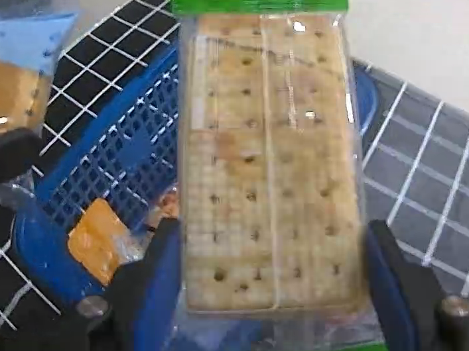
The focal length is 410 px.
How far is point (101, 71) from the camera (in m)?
0.47
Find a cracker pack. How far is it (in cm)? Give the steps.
Pixel: (272, 164)
Endpoints: (179, 187), (360, 180)
Span in the image = √((360 - 179)² + (187 - 180)²) = 181 px
Actual span ≈ 4.9 cm
Depth = focal length · actual span / span in the image = 410 · 4.9 / 181 = 11.1 cm
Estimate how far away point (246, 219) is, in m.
0.10
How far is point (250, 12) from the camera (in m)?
0.13
